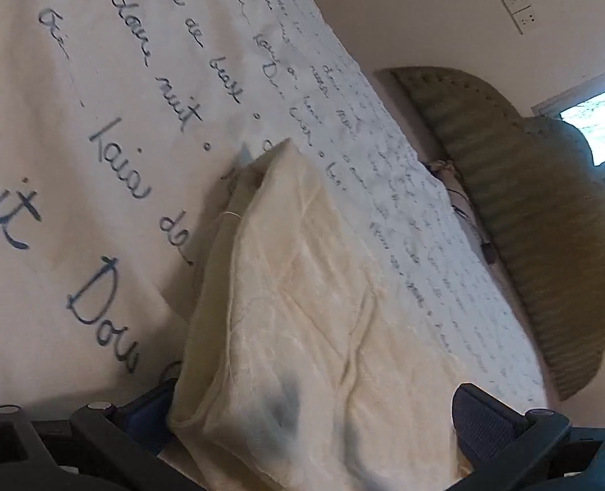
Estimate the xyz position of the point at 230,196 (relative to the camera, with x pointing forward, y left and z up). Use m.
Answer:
(0.204, 0.035, 0.024)

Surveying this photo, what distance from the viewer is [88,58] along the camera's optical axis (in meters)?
0.149

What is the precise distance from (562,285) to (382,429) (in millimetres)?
1760

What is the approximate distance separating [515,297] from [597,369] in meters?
0.809

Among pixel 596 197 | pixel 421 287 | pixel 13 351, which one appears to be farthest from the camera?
pixel 596 197

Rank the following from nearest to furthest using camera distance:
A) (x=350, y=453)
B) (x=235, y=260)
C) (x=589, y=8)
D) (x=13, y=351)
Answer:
1. (x=13, y=351)
2. (x=235, y=260)
3. (x=350, y=453)
4. (x=589, y=8)

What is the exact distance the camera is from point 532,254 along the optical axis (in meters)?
1.577

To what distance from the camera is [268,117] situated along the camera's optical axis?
0.890 ft

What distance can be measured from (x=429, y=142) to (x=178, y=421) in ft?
4.864

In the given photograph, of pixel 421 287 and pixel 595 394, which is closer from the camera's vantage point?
pixel 421 287

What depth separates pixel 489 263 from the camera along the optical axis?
1.289 metres

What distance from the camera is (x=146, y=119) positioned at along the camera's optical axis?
0.170m

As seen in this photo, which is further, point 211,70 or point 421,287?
point 421,287

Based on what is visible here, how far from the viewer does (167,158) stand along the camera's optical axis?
0.573 feet

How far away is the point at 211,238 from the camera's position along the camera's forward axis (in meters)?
0.180

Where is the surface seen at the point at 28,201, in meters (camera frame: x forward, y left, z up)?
(0.113, 0.086, 0.016)

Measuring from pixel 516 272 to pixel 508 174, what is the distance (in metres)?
0.461

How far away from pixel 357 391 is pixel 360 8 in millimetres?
1354

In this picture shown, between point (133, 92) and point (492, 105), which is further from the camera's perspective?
point (492, 105)

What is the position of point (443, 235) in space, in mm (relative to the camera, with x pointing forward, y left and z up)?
(634, -216, 18)

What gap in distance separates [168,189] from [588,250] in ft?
5.975

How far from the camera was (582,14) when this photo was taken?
42.44 inches

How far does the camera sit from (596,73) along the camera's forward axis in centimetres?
118.2
